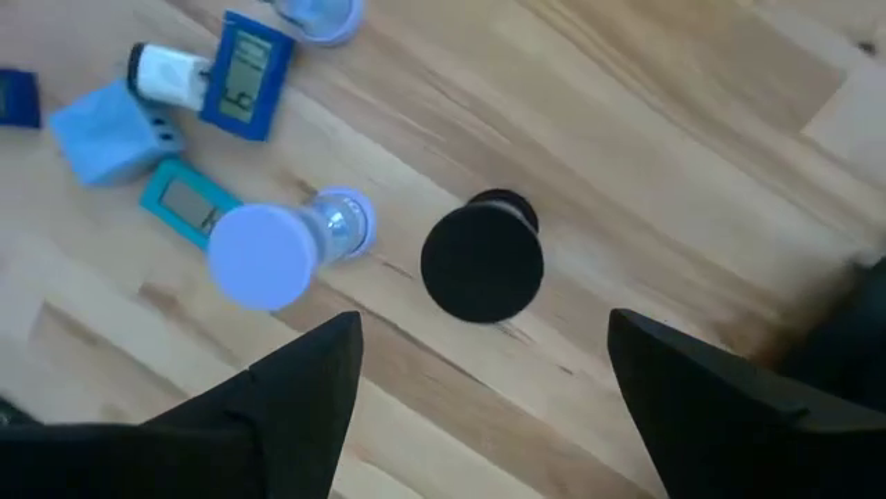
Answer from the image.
<question>Give me the range from the camera to the upright black hourglass @ [482, 261].
1: 37 cm 2: 17 cm</question>
<answer>2</answer>
<question>Which one is deeper in the image, the lavender hourglass @ [270, 250] or the lavender block?
1: the lavender block 2: the lavender hourglass</question>
<answer>1</answer>
<question>gripper aperture needed for the upright black hourglass @ [482, 261]?
1: 5 cm 2: 1 cm 3: 2 cm</question>
<answer>1</answer>
